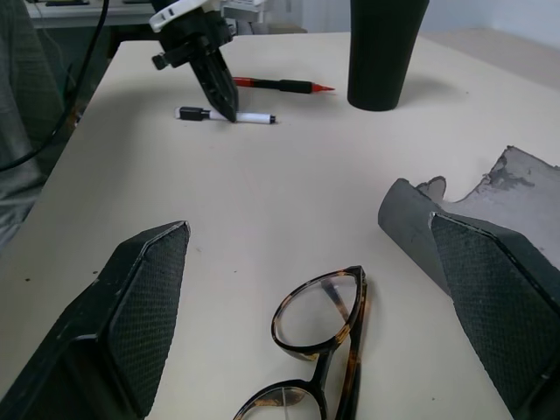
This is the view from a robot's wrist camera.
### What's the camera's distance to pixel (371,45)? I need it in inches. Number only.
13.6

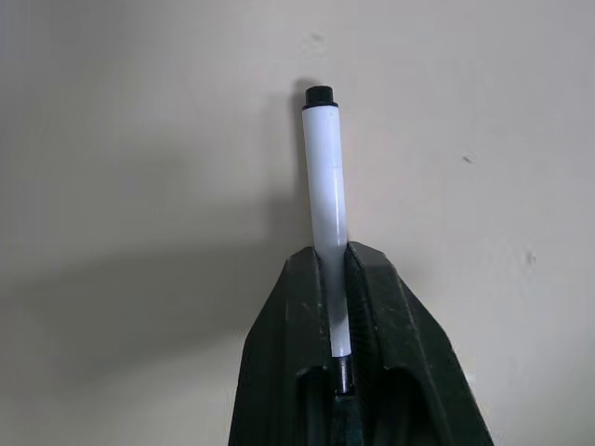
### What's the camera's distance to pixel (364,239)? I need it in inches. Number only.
4.1

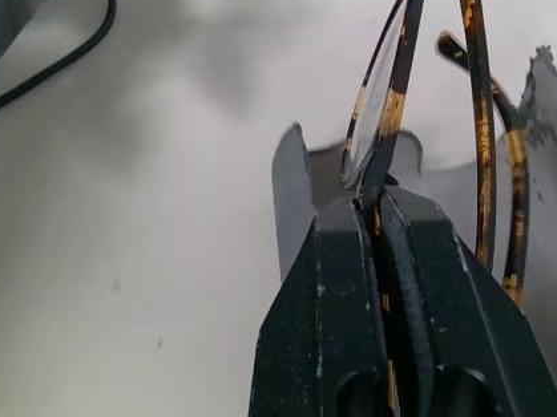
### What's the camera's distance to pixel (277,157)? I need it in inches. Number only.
9.0

